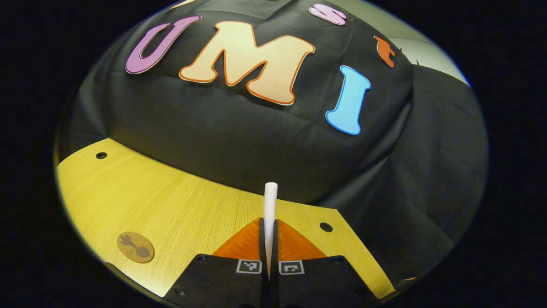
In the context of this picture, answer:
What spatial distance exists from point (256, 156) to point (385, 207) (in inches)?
26.32

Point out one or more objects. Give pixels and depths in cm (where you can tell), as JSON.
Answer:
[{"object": "toothbrush", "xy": [270, 213], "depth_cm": 13.6}, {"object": "coaster", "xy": [134, 247]}]

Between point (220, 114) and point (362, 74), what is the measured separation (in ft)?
1.781

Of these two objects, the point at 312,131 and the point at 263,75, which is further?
the point at 312,131

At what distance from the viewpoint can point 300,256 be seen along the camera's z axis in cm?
7.4

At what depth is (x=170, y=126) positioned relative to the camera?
36.4 cm

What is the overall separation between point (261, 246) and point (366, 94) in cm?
61.4

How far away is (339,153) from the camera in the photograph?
514 millimetres

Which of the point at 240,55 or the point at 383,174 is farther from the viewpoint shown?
the point at 383,174

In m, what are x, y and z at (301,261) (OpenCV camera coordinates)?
(0.017, 0.071, 0.062)

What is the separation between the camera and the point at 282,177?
51.7 cm

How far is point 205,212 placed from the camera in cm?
32.4

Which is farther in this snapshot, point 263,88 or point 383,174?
point 383,174

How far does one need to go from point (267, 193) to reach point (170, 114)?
0.408 metres

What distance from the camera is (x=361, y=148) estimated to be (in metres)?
0.528

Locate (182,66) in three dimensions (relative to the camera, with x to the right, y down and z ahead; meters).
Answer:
(-0.260, -0.294, 0.286)

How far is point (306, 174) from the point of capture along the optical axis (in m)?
0.527

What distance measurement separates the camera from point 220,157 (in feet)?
1.459
